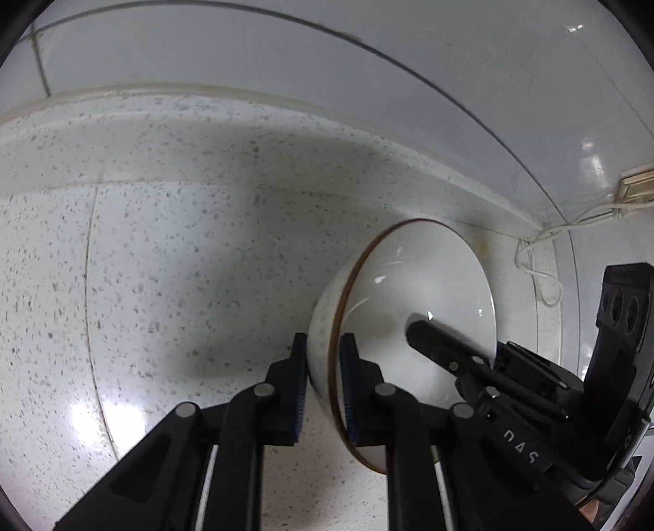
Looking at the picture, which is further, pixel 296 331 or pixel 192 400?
pixel 296 331

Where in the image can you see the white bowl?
(417, 292)

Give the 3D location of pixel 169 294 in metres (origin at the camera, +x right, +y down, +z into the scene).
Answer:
(-0.064, 0.012, 0.091)

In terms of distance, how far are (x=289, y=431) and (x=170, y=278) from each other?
75 millimetres

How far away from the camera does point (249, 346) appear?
0.344 ft

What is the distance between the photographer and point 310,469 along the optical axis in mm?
107

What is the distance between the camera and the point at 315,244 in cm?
12.8

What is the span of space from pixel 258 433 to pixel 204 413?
2.0cm

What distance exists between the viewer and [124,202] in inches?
3.29

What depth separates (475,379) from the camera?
0.341 feet

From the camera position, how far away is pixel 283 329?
0.114 metres

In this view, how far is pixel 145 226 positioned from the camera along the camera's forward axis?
0.088 m

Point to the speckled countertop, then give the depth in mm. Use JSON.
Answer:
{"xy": [161, 284], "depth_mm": 90}

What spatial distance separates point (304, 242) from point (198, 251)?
51mm

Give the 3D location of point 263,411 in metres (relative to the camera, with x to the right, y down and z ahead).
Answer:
(-0.019, 0.043, 0.066)

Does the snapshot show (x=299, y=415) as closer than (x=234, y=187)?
Yes

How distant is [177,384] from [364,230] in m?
0.124

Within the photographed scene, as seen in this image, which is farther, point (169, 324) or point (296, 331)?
point (296, 331)

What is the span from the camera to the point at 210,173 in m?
0.105
